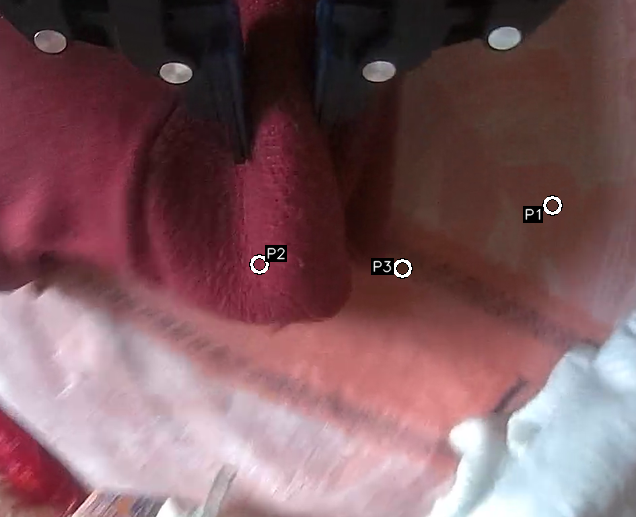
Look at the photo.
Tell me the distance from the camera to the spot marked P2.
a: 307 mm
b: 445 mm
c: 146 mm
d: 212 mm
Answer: c
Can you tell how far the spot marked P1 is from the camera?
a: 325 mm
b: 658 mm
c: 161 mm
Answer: c
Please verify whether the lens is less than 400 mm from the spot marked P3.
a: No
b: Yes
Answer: b
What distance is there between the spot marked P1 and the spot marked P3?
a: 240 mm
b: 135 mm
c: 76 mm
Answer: c
